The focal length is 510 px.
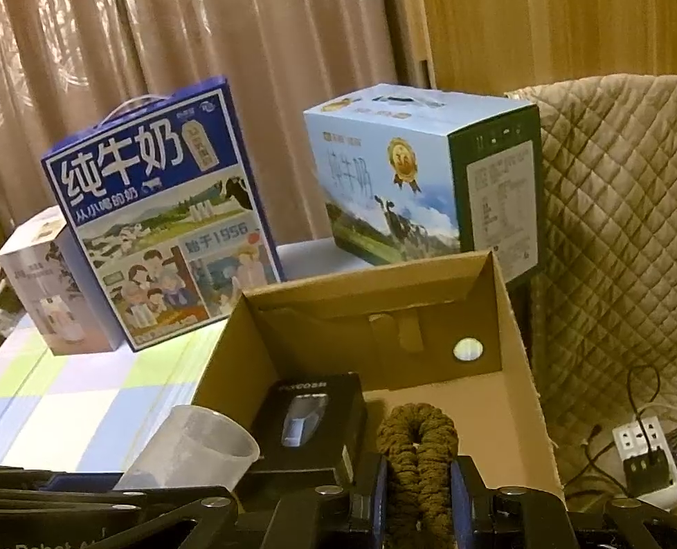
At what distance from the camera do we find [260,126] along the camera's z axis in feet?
5.122

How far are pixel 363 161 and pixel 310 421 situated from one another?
0.307 metres

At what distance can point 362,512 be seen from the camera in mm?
93

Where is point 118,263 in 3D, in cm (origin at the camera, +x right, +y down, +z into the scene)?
(-26.3, -2.0, 58.1)

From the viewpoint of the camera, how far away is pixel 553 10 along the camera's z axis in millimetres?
552

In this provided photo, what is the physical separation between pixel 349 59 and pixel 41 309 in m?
1.092

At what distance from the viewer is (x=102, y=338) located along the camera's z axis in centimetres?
64.8

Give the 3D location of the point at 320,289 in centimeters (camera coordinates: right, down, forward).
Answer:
(-1.4, 1.2, 42.0)

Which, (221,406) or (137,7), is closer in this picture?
(221,406)

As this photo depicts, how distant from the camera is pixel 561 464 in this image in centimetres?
69.2

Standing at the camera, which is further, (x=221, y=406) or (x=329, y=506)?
(x=221, y=406)

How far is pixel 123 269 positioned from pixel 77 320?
0.125m

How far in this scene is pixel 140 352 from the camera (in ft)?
2.096

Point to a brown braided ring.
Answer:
(419, 480)

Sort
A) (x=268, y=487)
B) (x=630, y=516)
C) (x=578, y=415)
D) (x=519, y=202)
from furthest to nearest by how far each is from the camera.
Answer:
(x=578, y=415) > (x=519, y=202) > (x=268, y=487) > (x=630, y=516)

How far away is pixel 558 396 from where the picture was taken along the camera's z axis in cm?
73.5

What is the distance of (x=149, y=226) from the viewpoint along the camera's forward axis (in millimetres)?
572

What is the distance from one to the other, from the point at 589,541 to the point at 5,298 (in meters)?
1.484
